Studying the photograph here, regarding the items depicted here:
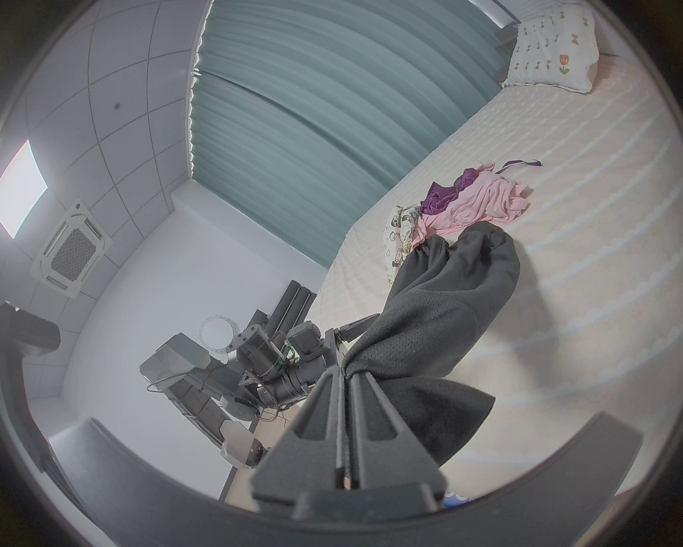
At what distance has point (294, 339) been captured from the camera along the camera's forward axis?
226 mm

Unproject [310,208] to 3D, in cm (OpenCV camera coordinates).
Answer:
(-37.7, -78.4, 214.6)

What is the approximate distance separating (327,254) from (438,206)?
232.9 cm

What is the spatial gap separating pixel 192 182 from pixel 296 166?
2061mm

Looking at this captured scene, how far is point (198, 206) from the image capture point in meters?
2.278

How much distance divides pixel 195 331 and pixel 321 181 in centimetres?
250.6

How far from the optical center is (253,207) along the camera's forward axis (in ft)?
7.991

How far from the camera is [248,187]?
215.3cm

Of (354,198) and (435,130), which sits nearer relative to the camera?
(435,130)

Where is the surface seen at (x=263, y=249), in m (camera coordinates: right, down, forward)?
(-1.160, -0.357, 2.605)

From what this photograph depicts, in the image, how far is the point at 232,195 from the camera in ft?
7.764

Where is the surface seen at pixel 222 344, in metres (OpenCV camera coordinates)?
(-1.615, 0.966, 2.163)

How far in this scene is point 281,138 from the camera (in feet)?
4.971

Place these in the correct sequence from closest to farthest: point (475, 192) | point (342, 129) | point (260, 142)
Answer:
1. point (475, 192)
2. point (342, 129)
3. point (260, 142)

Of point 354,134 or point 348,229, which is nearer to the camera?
point 354,134

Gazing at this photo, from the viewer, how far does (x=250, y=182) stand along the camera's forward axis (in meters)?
2.085

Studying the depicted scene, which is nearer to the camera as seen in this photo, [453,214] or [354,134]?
[453,214]

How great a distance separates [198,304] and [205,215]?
1.305 meters

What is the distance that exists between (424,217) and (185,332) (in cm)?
294.7

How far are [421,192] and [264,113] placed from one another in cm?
168.7

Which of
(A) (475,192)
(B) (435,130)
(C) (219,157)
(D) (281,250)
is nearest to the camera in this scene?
(A) (475,192)

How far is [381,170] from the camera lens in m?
1.498

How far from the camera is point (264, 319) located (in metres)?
2.332
